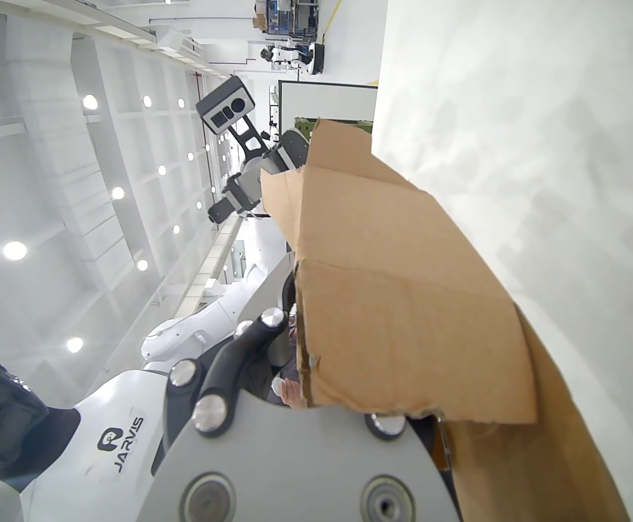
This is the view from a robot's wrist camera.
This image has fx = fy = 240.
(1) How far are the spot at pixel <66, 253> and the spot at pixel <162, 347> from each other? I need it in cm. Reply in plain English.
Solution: The 3D distance between the spot at pixel <66, 253> and the spot at pixel <162, 347> comes to 498.2 centimetres.
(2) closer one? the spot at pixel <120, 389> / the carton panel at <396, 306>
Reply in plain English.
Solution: Between the spot at pixel <120, 389> and the carton panel at <396, 306>, the one more in the foreground is the carton panel at <396, 306>.
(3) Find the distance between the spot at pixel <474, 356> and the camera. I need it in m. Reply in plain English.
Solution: Relative to the camera, the spot at pixel <474, 356> sits at a depth of 0.072 metres.
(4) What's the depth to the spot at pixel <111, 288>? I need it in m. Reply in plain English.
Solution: Relative to the camera, the spot at pixel <111, 288> sits at a depth of 4.291 metres.
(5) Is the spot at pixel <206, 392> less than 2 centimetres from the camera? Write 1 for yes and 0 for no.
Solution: 0
